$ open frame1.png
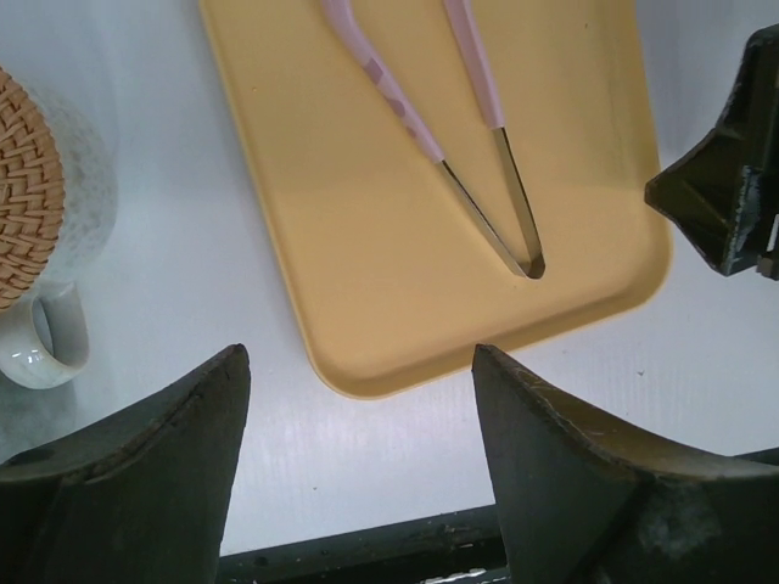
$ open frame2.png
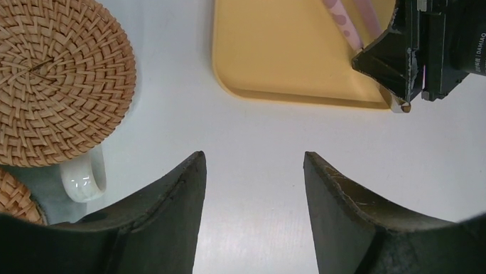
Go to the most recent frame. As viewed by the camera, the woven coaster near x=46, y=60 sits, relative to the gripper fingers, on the left.
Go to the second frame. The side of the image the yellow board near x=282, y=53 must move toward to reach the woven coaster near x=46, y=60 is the left.
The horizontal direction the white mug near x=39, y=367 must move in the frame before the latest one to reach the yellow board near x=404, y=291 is right.
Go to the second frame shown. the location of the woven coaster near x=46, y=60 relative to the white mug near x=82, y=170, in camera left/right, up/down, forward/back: 0.5 cm left, 6.0 cm up and 2.3 cm back
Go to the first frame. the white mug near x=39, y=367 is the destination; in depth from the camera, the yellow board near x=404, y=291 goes closer
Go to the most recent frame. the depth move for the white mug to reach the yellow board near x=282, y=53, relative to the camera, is farther
